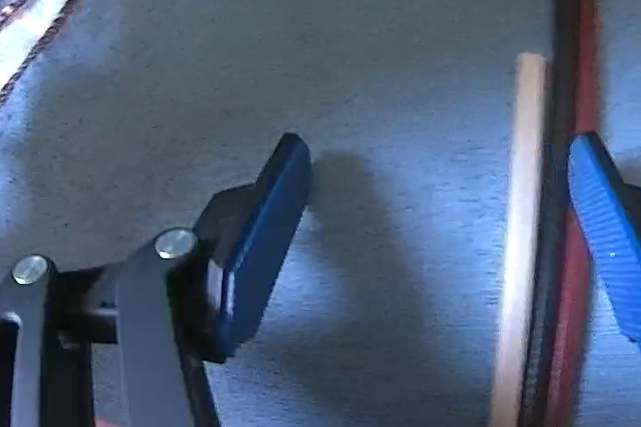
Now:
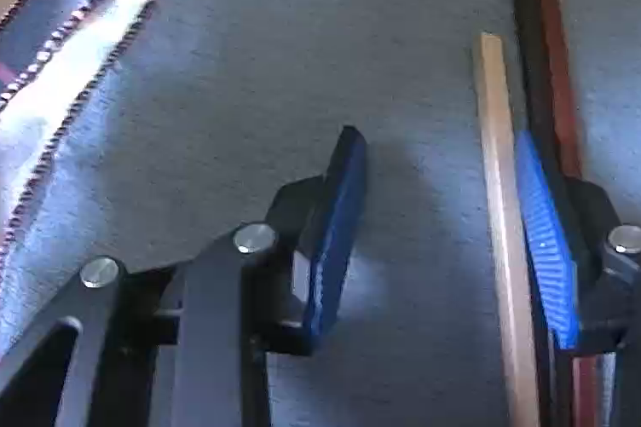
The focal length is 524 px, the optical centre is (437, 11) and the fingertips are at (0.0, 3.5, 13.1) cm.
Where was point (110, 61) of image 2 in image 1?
[33, 54]
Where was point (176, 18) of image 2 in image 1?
[95, 14]
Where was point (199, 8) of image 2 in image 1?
[119, 5]
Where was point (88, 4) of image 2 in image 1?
[17, 0]
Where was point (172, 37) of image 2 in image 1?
[91, 32]
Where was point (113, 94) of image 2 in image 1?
[34, 85]
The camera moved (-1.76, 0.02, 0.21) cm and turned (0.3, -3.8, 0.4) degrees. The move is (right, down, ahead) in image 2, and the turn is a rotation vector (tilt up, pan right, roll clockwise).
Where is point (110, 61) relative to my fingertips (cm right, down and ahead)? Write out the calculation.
In image 1: (33, 54)
Lens distortion: too large to triangulate
Depth by eye ≈ 12.0 cm
Right of the camera ≈ -8.8 cm
Down from the camera ≈ 1.3 cm
From the fingertips = (right, down, depth) - fingertips = (-8.8, 1.3, 12.0) - (0.0, 3.5, 13.1) = (-8.8, -2.2, -1.1) cm
Would the fingertips close on that exact spot? no
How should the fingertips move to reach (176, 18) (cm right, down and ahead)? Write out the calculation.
In image 1: (95, 14)
Lens distortion: too large to triangulate
Depth by eye ≈ 13.4 cm
Right of the camera ≈ -7.3 cm
Down from the camera ≈ 0.2 cm
From the fingertips = (right, down, depth) - fingertips = (-7.3, 0.2, 13.4) - (0.0, 3.5, 13.1) = (-7.3, -3.3, 0.3) cm
Would the fingertips close on that exact spot? no
